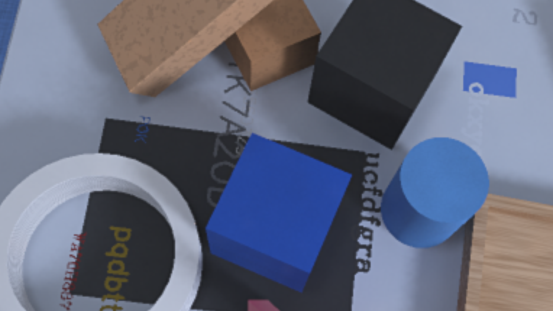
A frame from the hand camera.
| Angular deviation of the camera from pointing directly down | 21° |
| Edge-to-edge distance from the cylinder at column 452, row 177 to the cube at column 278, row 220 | 2 centimeters |
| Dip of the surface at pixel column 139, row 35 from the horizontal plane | 36° |
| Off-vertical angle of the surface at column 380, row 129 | 0° |
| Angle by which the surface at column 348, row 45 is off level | 0° |
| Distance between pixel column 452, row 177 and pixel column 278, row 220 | 8 centimeters |
